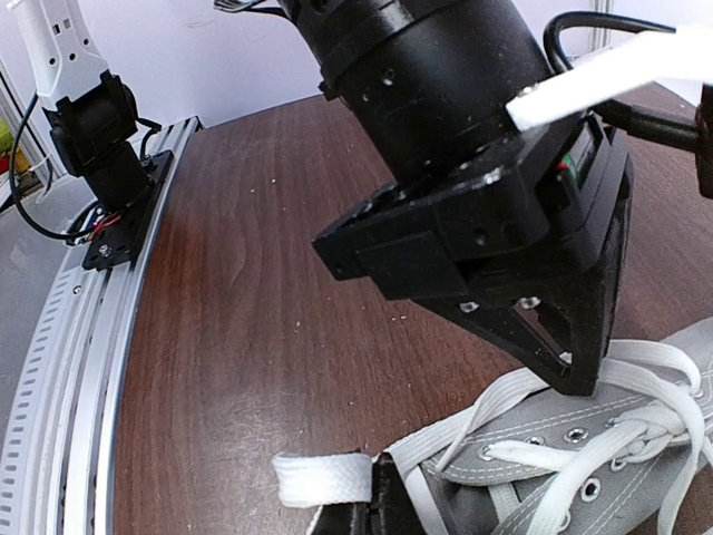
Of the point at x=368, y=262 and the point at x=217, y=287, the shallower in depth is the point at x=368, y=262.
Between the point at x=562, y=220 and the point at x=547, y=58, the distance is 2.0 in.
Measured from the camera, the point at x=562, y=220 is 2.4 in away.
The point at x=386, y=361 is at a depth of 8.0 in.
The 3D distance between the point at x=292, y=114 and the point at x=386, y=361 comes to 14.3 in.
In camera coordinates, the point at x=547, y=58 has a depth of 3.1 in.
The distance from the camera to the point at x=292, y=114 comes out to 17.8 in.
